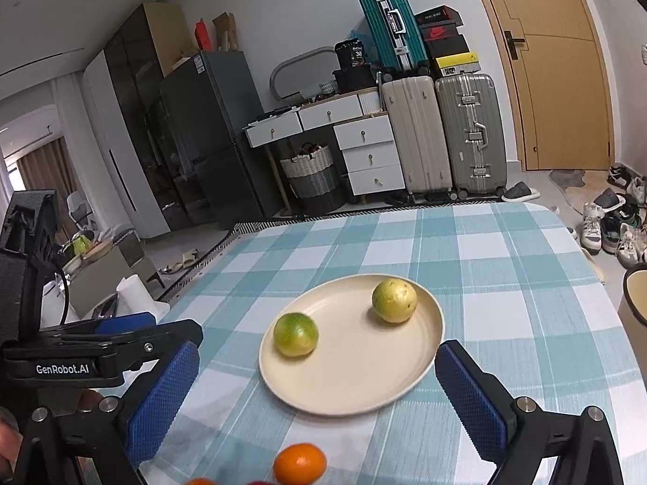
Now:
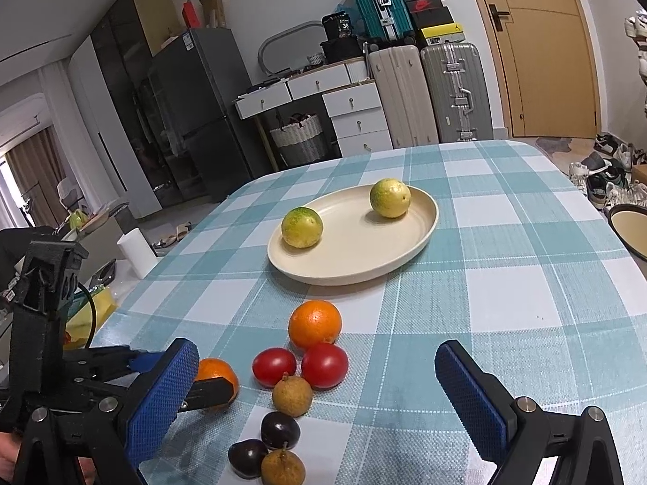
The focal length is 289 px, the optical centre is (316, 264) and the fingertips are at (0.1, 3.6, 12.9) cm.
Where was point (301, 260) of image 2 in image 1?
[294, 371]
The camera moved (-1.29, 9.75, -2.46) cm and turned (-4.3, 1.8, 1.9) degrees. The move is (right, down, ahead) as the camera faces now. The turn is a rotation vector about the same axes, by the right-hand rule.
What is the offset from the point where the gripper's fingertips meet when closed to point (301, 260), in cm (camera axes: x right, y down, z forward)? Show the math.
Same point in image 1: (294, 371)
Lens distortion: small
With the camera's turn undone = (294, 371) rotated by (4.3, -1.8, -1.9) degrees = (289, 348)
Disparity in y = 348 - 260 = 88 px
Pixels from centre = 348 - 264 = 84 px
Depth = (focal length * move down - pixels from centre * move ahead) / disparity = (289 * 9.75 - 84 * (-2.46)) / 88 = (2817.75 - (-206.64)) / 88 = 3024.39 / 88 = 34.4 cm
Right of the camera = (x - centre x) * depth / focal length = (301 - 316) * 34.4 / 289 = -1.8 cm
Down from the camera = (y - centre y) * depth / focal length = (260 - 264) * 34.4 / 289 = -0.5 cm
Offset = (right, down, depth) - fingertips = (-1.8, -0.5, 34.4) - (0.1, 3.6, 12.9) = (-1.9, -4.1, 21.5) cm
Between the fingers? no
